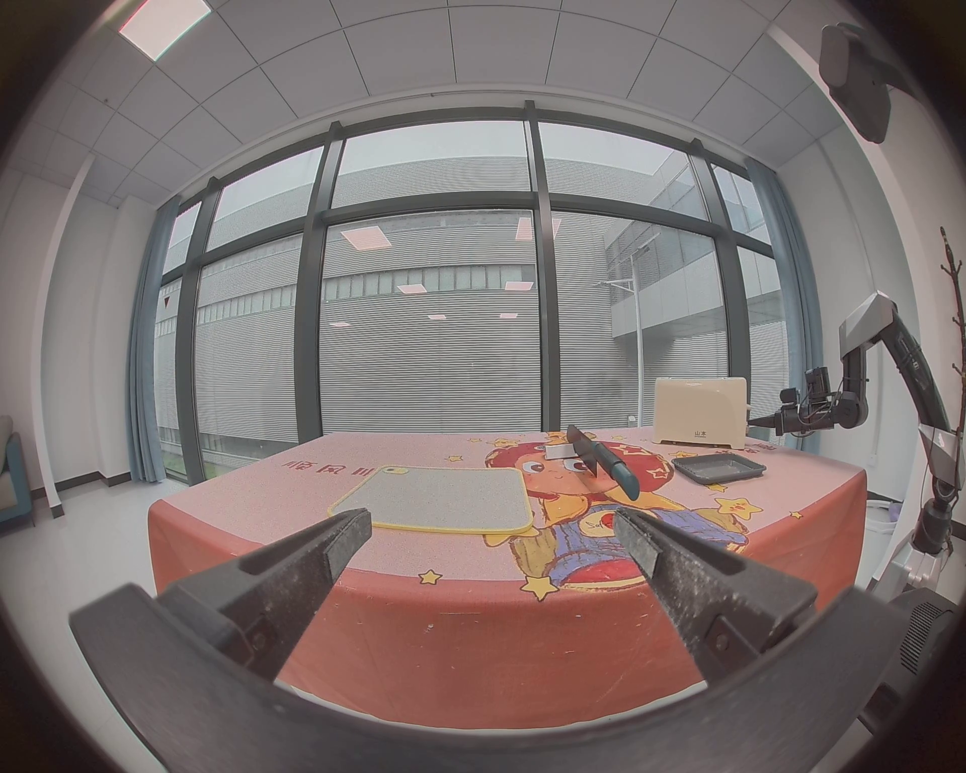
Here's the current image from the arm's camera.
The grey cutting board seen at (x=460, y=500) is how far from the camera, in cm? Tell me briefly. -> Along the camera's viewing axis, the grey cutting board seen at (x=460, y=500) is 33.9 centimetres out.
